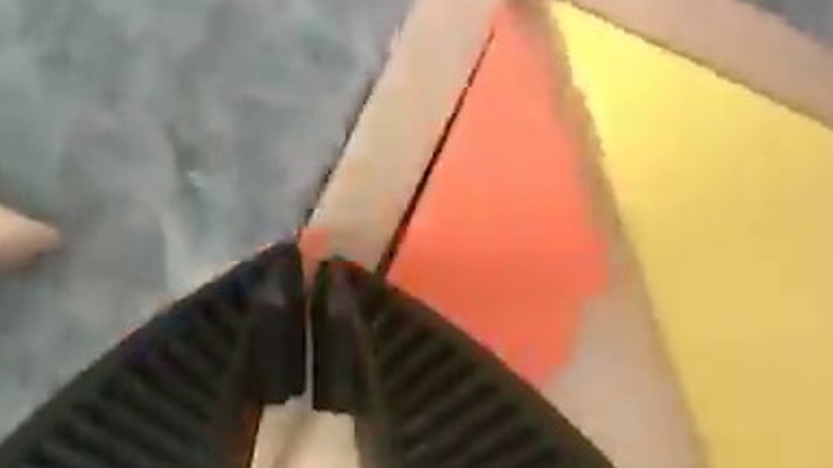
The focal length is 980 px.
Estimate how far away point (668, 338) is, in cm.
12.5
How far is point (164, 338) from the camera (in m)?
0.106
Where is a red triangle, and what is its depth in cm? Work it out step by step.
Pixel: (501, 251)
Opposite edges: (437, 158), (594, 226)
Apparent size = sqrt((594 - 437)^2 + (226 - 158)^2) = 171 px
Real size ≈ 2.2 cm
Distance from the camera = focal length * real size / apparent size = 980 * 2.2 / 171 = 12.6 cm
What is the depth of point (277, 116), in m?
0.131
